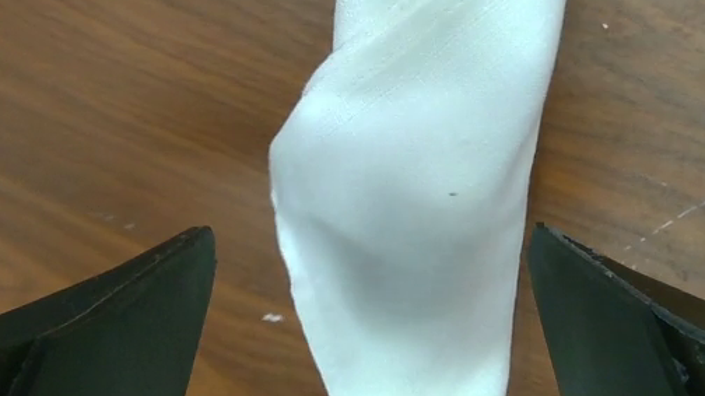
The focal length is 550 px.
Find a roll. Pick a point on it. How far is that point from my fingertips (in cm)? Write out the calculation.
Where the fingertips would meet: pixel (369, 238), depth ≈ 14.9 cm
Roll: pixel (434, 164), depth ≈ 15.9 cm
Forward = object depth - fingertip depth = 15.9 - 14.9 = 1.0 cm
Right of the fingertips ≈ 1.8 cm
Down from the fingertips ≈ -2.0 cm
Distance = √(forward² + right² + down²) = √(1.0² + 1.8² + (-2.0)²) = 2.9 cm
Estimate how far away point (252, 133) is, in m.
0.21
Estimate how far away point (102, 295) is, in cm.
9.6
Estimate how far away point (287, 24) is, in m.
0.20
